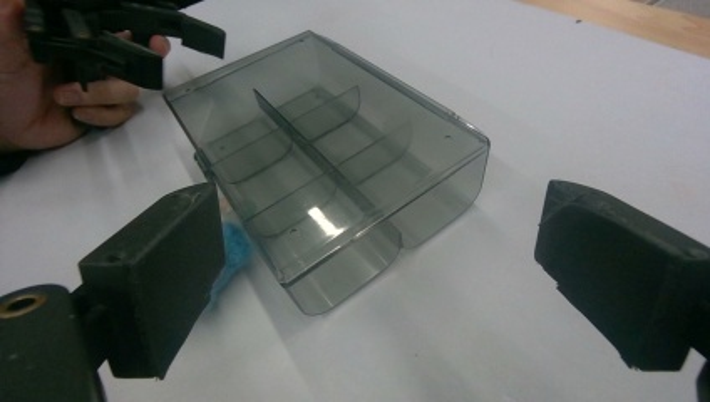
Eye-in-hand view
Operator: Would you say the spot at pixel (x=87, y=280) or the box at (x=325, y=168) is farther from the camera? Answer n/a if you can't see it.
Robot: The box at (x=325, y=168).
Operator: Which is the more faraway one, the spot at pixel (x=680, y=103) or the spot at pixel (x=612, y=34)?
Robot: The spot at pixel (x=612, y=34).
